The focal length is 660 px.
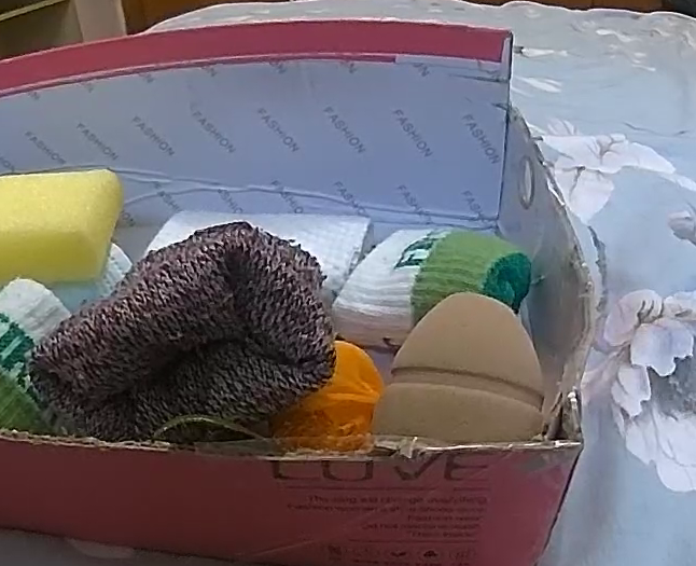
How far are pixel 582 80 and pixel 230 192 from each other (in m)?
0.437

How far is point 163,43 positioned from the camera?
24.4 cm

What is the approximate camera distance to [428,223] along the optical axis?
28.5cm

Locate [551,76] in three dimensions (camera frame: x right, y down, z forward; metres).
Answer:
(0.195, -0.202, 0.593)

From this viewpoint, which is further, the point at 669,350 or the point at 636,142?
the point at 636,142

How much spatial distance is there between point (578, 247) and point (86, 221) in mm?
155

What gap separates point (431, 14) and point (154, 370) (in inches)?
39.78

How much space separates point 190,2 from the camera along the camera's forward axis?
3182 mm

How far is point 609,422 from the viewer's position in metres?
0.186

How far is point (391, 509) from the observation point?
0.135 metres

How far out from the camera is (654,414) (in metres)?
0.187

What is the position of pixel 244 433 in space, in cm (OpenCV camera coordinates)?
(-2.4, 3.5, 15.2)

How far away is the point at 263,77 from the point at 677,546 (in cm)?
21.2

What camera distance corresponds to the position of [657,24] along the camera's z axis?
3.760 feet

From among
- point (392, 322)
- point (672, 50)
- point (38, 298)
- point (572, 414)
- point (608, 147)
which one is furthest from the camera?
point (672, 50)

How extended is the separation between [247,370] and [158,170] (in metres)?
0.163

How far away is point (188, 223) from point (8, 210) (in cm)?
6.8

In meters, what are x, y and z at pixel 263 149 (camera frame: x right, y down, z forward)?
(-0.033, -0.056, 0.272)

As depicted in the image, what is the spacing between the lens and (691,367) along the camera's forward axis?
200 mm

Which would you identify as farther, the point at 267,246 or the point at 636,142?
the point at 636,142

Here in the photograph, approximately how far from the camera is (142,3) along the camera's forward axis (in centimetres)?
322.4

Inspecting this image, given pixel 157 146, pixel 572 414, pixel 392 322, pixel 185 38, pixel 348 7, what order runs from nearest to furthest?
pixel 572 414, pixel 392 322, pixel 185 38, pixel 157 146, pixel 348 7

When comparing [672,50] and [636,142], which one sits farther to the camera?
[672,50]
